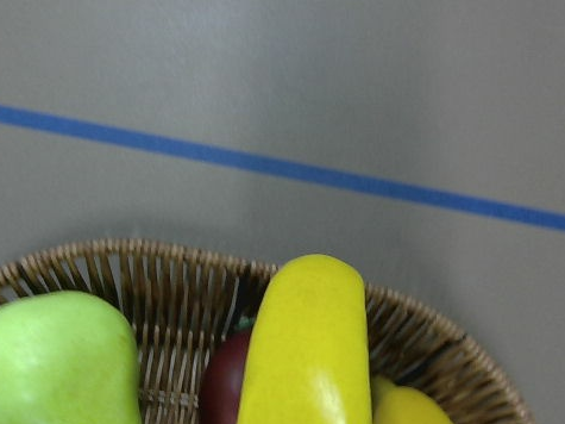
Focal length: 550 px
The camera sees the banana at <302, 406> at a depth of 14.9 cm.
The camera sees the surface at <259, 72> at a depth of 31.9 cm.
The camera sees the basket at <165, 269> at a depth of 25.1 cm.
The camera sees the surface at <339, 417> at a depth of 14.8 cm.
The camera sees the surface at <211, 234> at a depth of 29.4 cm.
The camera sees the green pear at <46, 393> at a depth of 19.9 cm.
